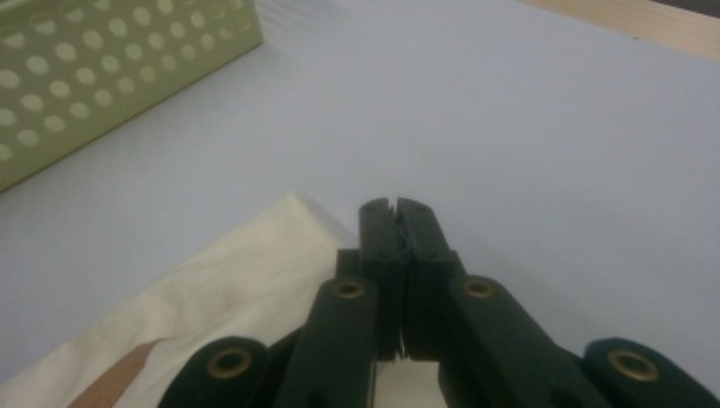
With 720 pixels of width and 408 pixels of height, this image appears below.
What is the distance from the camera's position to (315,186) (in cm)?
19.7

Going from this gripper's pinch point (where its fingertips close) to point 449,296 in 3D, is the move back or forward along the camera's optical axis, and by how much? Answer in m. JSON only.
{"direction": "back", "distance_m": 0.041}

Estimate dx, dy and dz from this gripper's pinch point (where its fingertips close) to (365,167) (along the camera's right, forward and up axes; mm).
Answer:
(-5, 89, 29)

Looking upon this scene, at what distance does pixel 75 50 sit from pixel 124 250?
4.54 inches

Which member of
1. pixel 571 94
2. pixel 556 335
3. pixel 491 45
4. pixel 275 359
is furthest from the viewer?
pixel 491 45

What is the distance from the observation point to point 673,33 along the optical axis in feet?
0.901

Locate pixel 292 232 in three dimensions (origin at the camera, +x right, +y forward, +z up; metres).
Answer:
(-0.032, 0.181, -0.013)

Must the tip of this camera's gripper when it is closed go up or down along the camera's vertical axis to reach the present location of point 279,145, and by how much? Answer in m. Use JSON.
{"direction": "up", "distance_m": 0.044}

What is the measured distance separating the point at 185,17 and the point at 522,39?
22.4 cm

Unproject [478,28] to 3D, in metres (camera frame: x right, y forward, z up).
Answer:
(0.087, 0.268, 0.130)

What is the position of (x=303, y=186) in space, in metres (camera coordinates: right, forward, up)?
(-0.030, 0.198, 0.010)

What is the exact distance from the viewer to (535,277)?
15.6cm

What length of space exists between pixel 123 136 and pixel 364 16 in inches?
7.78

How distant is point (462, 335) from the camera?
0.210ft

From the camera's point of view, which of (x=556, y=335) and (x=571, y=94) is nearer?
(x=556, y=335)

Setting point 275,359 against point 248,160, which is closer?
point 275,359

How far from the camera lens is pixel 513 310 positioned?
6.6 centimetres

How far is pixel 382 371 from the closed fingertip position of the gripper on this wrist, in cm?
5.9

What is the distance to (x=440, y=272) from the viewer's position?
0.261 feet

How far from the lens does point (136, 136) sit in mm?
234

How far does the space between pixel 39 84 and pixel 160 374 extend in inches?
6.83

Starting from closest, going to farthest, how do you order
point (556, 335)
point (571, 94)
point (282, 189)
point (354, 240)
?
point (556, 335) → point (354, 240) → point (282, 189) → point (571, 94)

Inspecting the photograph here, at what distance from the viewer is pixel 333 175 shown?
199mm

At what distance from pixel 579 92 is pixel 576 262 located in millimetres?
117

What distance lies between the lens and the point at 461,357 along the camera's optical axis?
0.066m

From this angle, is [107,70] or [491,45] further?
[491,45]

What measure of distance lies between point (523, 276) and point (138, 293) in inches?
6.85
